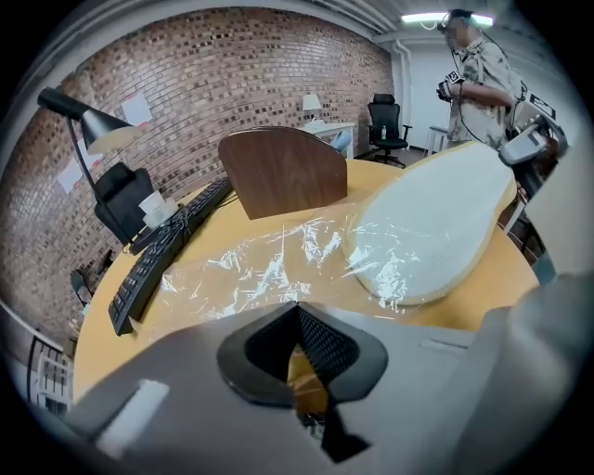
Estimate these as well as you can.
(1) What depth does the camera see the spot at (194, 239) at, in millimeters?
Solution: 222 mm
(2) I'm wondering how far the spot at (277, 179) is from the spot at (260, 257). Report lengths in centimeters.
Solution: 10.3 cm
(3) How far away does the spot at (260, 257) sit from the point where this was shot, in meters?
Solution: 0.159 m
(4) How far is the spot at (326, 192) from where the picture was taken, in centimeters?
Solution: 19.0 cm
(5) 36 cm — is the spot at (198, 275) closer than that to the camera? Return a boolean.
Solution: true
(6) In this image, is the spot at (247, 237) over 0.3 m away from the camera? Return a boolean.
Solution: false
